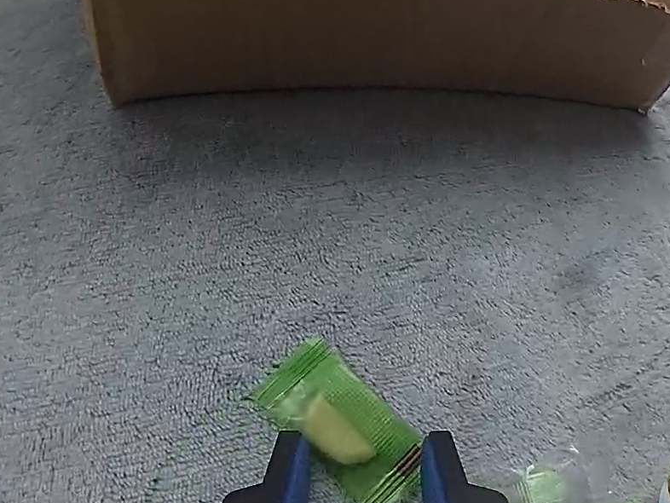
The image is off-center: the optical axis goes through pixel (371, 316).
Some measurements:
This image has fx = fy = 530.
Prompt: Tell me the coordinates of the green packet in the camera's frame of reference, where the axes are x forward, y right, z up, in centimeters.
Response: (12.9, 0.2, -3.5)

